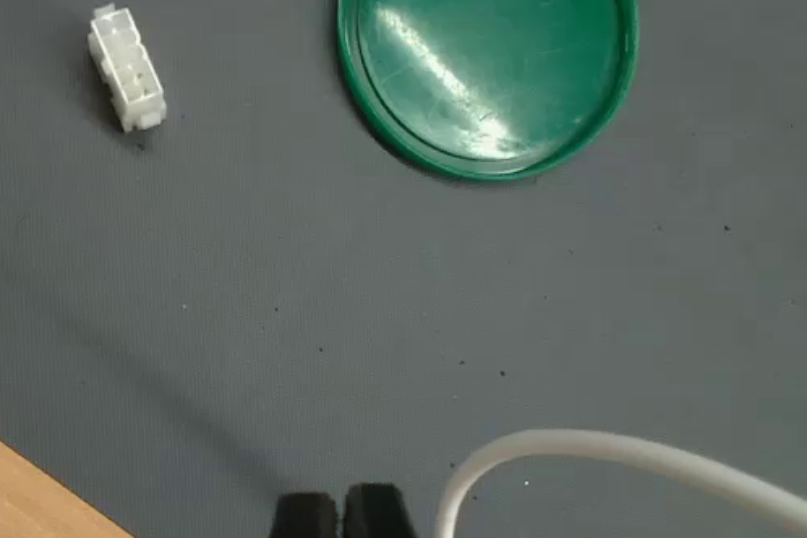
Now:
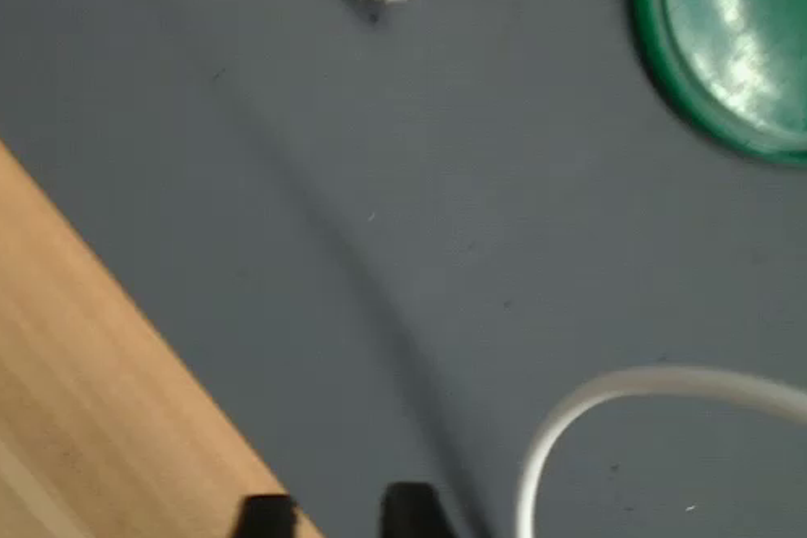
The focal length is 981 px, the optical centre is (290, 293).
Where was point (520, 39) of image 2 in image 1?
[267, 135]
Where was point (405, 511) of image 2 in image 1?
on the gripper
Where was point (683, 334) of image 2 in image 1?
[470, 339]
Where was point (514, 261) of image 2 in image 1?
[314, 315]
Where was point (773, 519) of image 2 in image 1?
[594, 476]
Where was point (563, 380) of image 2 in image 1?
[383, 404]
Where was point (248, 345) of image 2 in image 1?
[105, 447]
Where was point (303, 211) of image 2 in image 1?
[124, 318]
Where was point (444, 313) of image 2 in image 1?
[268, 373]
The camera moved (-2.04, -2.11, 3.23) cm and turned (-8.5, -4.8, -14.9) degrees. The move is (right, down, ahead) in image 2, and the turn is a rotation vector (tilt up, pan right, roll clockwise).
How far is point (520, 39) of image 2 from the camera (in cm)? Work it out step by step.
Match in image 1: (267, 135)
Lens distortion: small
With the camera's turn undone = (267, 135) rotated by (8.5, 4.8, 14.9) degrees = (412, -8)
Parallax in x = 412 − 520 = -108 px
Pixels from centre = 412 − 290 = 122 px
Depth = (focal length × move right − pixels from centre × move ahead) / parallax = (981 × (-2.04) − 122 × 3.23) / (-108) = (-2001.24 − 394.06) / (-108) = -2395.3 / (-108) = 22.2 cm
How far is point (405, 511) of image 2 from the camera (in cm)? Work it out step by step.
Match in image 1: it moves with the camera, so can't triangulate
Depth ≈ 15.8 cm
